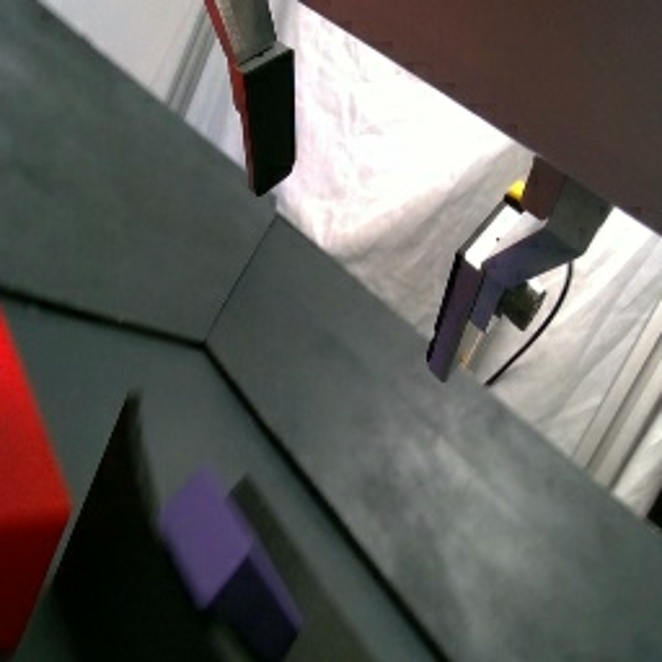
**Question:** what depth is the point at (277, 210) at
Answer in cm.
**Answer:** 61.9 centimeters or so.

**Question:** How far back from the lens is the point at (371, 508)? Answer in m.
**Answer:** Roughly 0.360 meters from the viewpoint.

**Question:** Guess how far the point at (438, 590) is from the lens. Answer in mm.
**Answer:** Roughly 322 millimeters from the viewpoint.

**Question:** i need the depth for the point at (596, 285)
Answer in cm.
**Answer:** Estimated at 48.9 centimeters.

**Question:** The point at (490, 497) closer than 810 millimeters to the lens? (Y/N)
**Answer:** Y

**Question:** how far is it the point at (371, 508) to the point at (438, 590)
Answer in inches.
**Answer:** My estimate is 2.9 inches.

